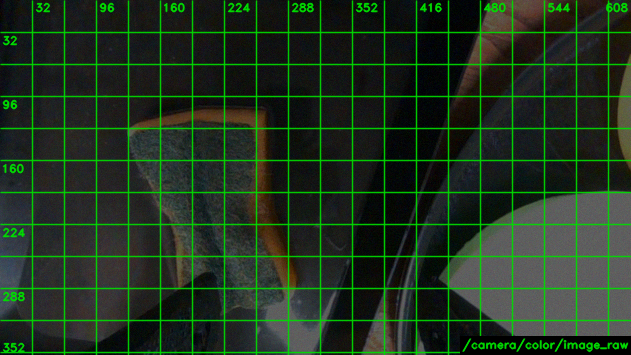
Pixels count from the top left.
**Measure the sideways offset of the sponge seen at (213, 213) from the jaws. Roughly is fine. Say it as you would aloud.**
left by four centimetres

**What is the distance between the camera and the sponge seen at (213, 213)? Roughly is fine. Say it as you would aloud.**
thirteen centimetres

